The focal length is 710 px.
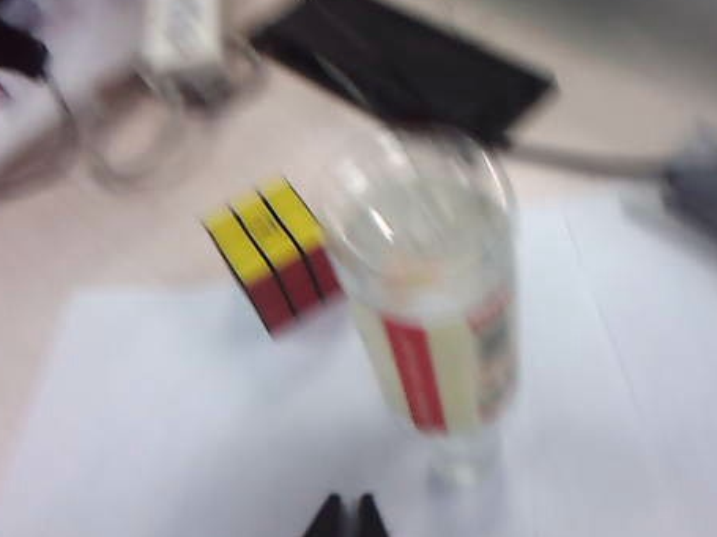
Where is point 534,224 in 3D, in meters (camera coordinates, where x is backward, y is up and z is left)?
(-0.464, 0.029, -0.116)

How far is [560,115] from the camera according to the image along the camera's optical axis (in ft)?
1.686

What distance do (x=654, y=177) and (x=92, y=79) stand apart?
42.6 cm

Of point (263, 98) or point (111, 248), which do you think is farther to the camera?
point (263, 98)

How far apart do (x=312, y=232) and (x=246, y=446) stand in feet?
0.415

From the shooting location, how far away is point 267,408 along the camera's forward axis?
0.429 meters

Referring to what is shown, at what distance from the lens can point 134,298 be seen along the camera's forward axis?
49.3 cm

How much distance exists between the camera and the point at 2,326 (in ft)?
1.641

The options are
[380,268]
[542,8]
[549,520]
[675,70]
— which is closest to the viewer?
[380,268]

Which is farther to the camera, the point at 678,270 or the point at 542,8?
the point at 542,8

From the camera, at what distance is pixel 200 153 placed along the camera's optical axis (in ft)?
1.839

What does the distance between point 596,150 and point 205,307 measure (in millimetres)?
287

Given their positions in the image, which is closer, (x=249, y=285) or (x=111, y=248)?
(x=249, y=285)

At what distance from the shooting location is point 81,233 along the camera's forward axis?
0.535 metres

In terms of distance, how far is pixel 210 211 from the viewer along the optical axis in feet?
1.721

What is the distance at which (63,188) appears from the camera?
1.855 feet

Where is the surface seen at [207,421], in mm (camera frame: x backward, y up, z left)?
(-432, -88, 87)

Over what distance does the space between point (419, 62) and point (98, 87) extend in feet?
0.845

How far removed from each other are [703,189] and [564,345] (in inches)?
5.01

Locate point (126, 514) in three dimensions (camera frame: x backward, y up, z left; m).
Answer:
(-0.410, -0.132, 0.124)

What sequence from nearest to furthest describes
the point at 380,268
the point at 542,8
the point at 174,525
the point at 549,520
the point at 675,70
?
the point at 380,268
the point at 549,520
the point at 174,525
the point at 675,70
the point at 542,8

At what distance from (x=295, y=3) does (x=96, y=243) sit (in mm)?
275

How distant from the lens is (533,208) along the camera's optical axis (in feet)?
1.548
